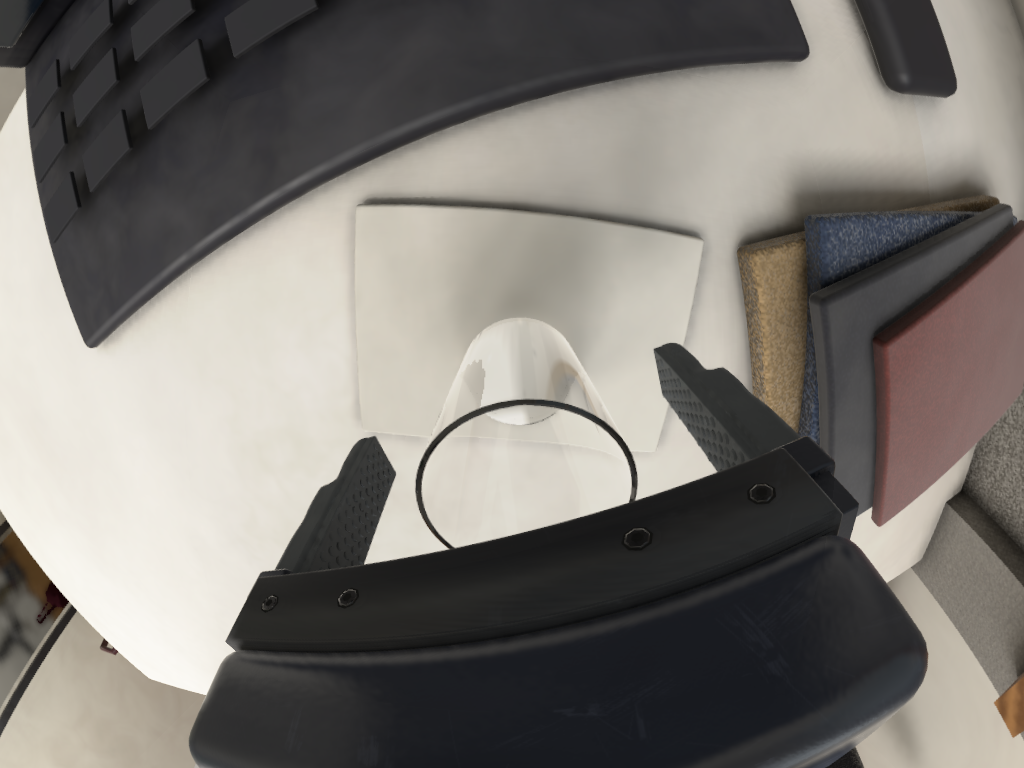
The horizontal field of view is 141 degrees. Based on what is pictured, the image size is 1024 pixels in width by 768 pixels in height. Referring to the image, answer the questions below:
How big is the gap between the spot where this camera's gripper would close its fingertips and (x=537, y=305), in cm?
7.4

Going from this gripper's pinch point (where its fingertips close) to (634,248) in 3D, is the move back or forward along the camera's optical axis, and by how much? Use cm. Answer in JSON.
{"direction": "forward", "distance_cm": 4.0}

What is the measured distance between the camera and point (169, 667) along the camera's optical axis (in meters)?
0.472

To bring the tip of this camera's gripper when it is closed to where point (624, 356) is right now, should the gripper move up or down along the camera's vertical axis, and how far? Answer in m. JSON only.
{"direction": "up", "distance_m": 0.027}

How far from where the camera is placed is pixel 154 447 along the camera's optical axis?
255mm

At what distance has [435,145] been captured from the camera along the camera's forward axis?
0.181 m

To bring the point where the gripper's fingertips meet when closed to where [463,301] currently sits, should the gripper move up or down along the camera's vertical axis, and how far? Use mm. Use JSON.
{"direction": "up", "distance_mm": 54}

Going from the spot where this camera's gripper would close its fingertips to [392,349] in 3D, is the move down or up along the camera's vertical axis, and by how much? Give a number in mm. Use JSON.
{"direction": "up", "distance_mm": 31}

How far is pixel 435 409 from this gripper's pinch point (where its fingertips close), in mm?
88

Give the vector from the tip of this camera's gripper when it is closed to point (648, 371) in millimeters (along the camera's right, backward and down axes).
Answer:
(74, -67, -19)

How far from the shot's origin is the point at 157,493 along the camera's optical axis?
27.6 centimetres

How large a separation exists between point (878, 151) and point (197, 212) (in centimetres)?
41.8

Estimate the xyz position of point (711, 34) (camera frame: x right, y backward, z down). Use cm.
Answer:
(9.8, -13.8, -17.2)

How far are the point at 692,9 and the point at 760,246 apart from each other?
0.131 m

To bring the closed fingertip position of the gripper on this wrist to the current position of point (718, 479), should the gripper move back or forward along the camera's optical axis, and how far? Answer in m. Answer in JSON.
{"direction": "back", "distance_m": 0.094}

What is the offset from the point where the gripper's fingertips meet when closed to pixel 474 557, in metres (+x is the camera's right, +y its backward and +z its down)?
(-0.008, 0.091, 0.017)

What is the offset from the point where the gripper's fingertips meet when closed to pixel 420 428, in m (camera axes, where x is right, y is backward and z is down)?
(-0.054, -0.080, 0.014)

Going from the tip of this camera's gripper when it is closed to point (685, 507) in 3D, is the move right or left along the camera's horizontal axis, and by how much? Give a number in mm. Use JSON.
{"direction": "right", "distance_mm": 25}

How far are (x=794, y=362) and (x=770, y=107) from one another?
14.9 cm

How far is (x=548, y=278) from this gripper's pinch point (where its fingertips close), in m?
0.081
